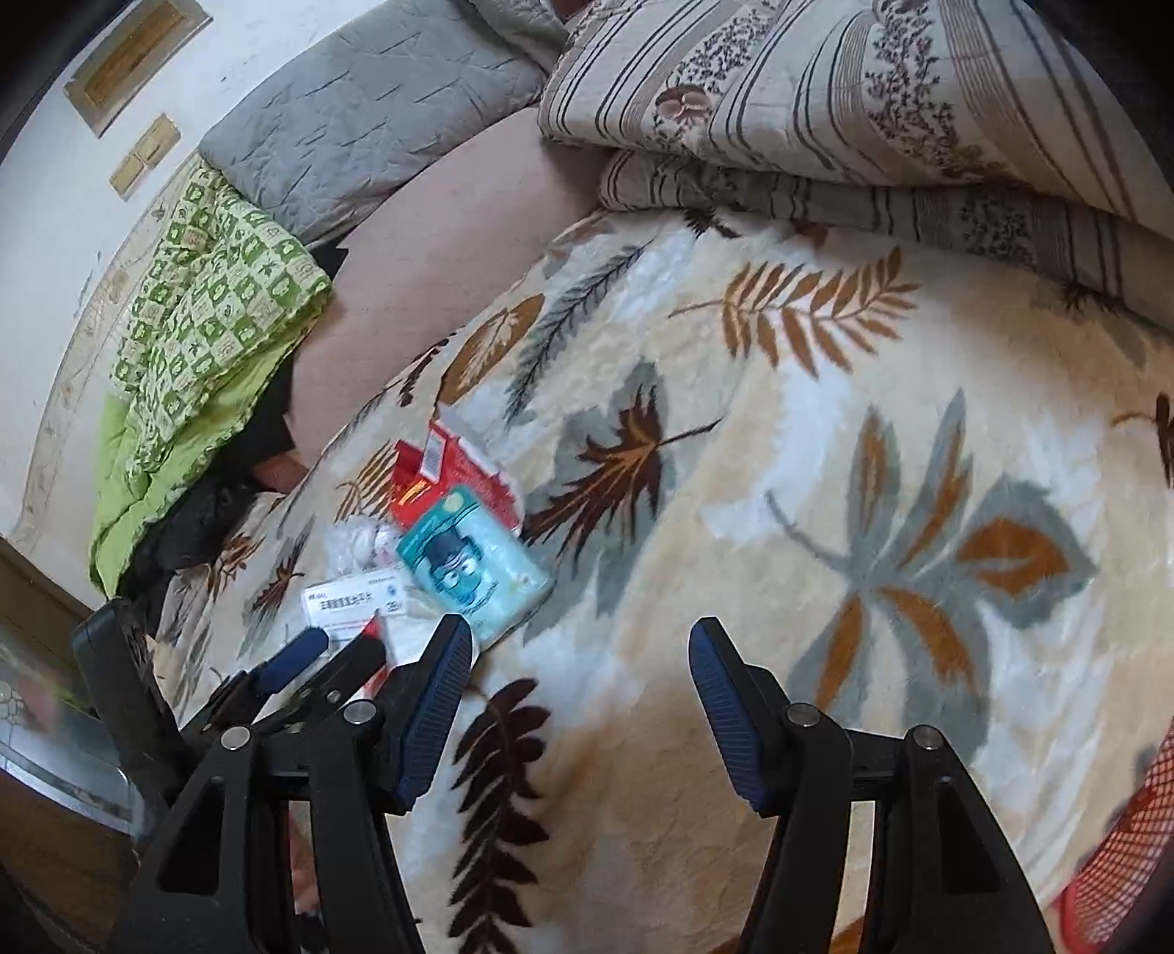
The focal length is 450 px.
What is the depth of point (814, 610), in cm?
15.1
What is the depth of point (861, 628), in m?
0.136
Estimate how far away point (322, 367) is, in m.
0.517
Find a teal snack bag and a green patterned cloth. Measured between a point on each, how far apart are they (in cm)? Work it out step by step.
Teal snack bag: at (458, 551), depth ~ 22.4 cm
Green patterned cloth: at (230, 293), depth ~ 42.1 cm
Gap across the image ~ 51.8 cm
Depth gap = 42.1 - 22.4 = 19.7 cm
Straight-line distance = sqrt(gap across the image**2 + depth gap**2) = sqrt(51.8**2 + 19.7**2) = 55.4 cm
